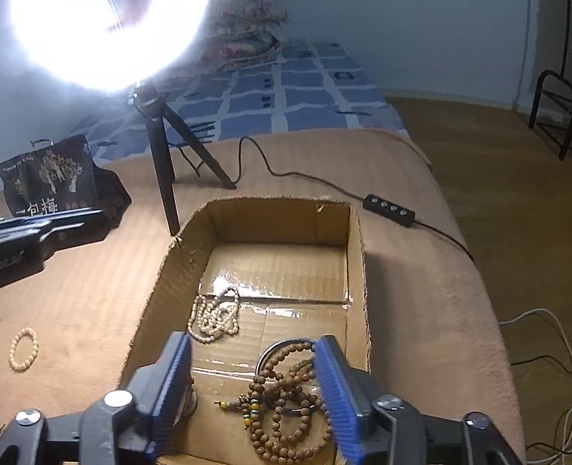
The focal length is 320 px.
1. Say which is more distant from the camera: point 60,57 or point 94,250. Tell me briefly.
Point 94,250, I'd say.
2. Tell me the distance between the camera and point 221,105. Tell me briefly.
0.761 m from the camera.
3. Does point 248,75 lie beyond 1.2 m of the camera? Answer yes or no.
No.
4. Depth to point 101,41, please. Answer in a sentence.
I'd estimate 0.276 m.
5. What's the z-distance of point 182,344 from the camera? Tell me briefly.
Somewhere near 0.096 m.
